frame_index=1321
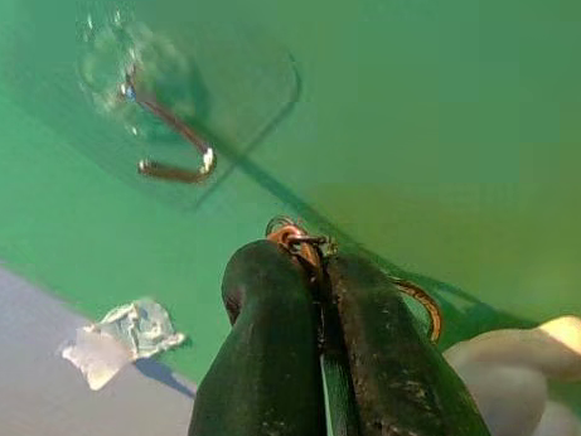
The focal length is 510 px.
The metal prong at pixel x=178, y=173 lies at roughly 12.4 centimetres from the camera.
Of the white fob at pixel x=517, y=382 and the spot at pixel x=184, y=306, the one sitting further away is the spot at pixel x=184, y=306.
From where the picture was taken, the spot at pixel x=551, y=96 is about 9.8 centimetres away.
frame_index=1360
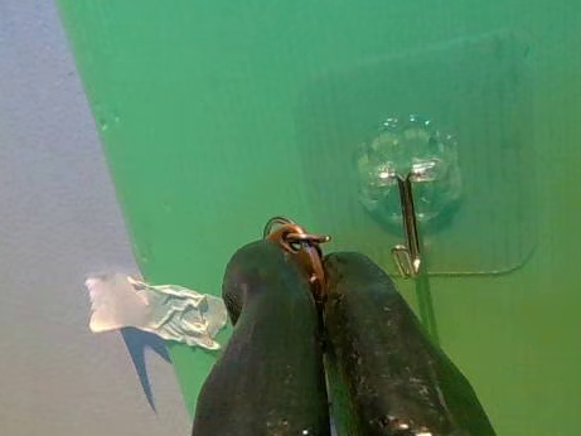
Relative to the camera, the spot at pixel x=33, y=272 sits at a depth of 22.0 centimetres.
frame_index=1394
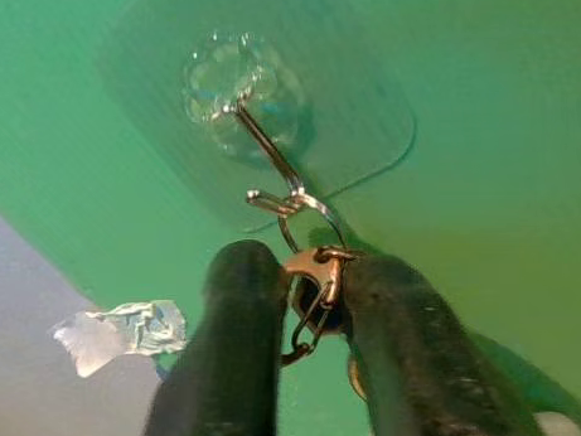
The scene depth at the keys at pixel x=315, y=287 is 11.8 centimetres.
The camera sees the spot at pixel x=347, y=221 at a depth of 11.8 centimetres.
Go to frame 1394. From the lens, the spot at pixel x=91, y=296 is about 17.3 centimetres away.
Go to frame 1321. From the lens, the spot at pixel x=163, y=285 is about 15.6 centimetres away.
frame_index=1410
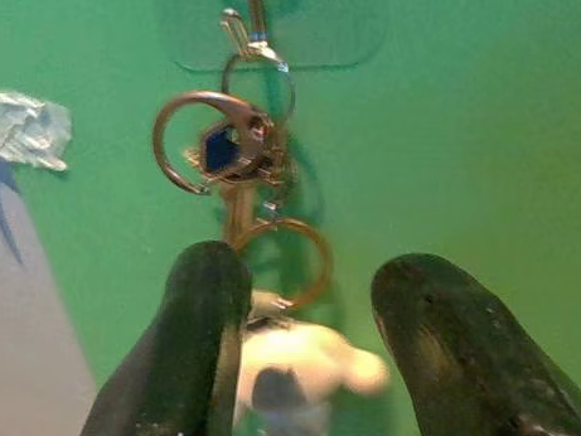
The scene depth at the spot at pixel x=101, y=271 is 17.7 centimetres.
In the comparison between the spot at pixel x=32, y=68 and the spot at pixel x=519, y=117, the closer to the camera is the spot at pixel x=519, y=117.
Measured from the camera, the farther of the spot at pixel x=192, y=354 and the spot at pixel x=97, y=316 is the spot at pixel x=97, y=316.
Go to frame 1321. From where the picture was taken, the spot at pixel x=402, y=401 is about 6.0 centimetres away.
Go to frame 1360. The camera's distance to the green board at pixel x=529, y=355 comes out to 13.5 centimetres.
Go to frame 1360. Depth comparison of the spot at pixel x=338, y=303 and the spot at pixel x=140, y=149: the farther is the spot at pixel x=140, y=149.
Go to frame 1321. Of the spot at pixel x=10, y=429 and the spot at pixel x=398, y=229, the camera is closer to the spot at pixel x=398, y=229.
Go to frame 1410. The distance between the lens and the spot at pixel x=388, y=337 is 9.8 centimetres.
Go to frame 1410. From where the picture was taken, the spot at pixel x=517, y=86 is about 11.0 centimetres away.
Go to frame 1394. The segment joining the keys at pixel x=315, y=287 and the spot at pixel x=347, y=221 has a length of 1.7 centimetres.
